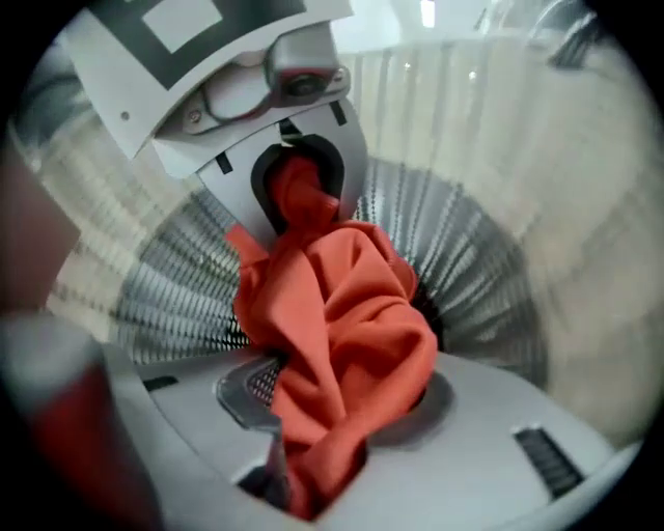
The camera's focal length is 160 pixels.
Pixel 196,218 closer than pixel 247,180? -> No
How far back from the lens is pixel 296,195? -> 3.7 inches
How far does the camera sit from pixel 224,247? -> 7.6 inches
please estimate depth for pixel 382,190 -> 8.1 inches
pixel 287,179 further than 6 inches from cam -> No
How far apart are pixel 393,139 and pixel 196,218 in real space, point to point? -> 10.0 inches
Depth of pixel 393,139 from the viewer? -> 5.9 inches
